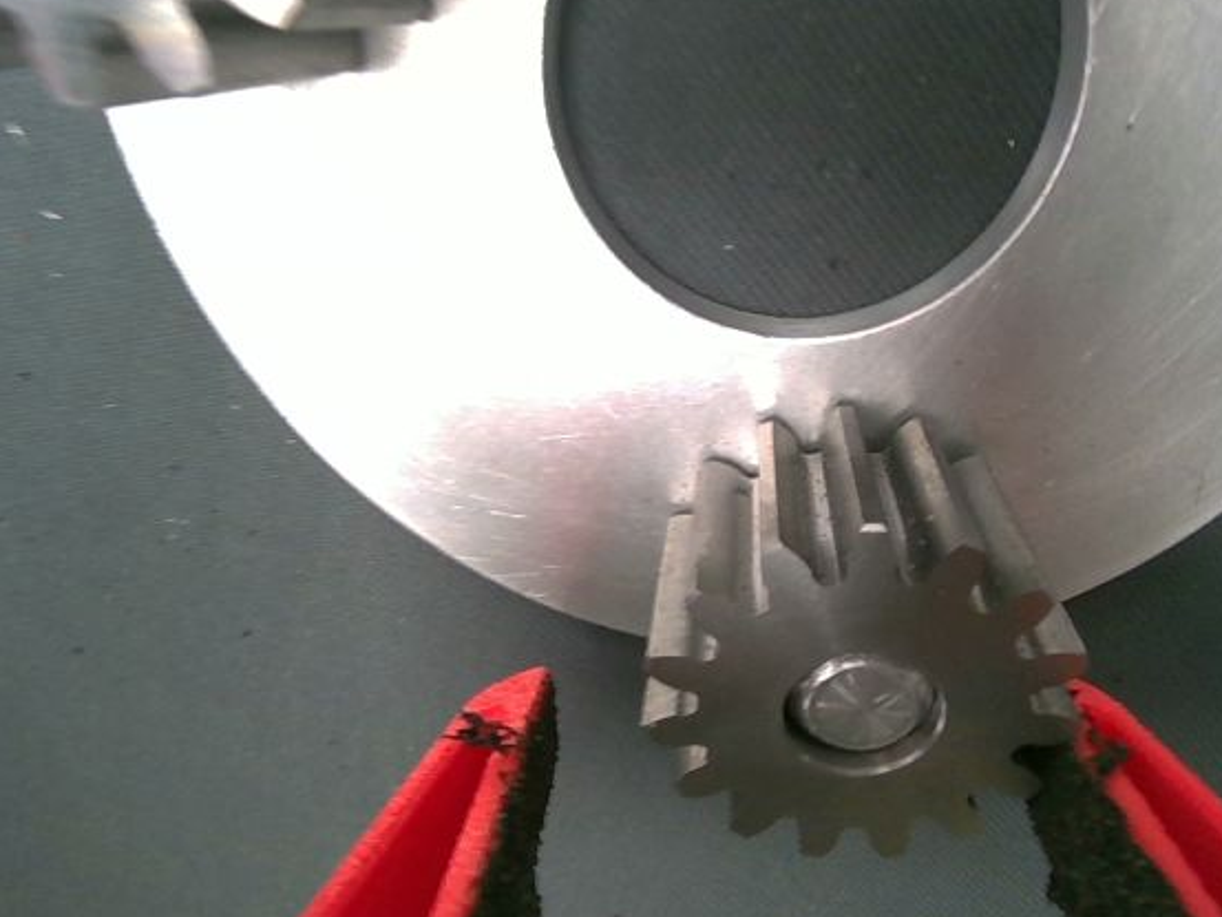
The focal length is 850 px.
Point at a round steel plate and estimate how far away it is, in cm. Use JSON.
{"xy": [1181, 292], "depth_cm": 8.9}
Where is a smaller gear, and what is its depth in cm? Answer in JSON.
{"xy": [862, 646], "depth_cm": 7.8}
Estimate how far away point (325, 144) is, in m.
0.082
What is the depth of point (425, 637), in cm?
12.3
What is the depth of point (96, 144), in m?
0.090
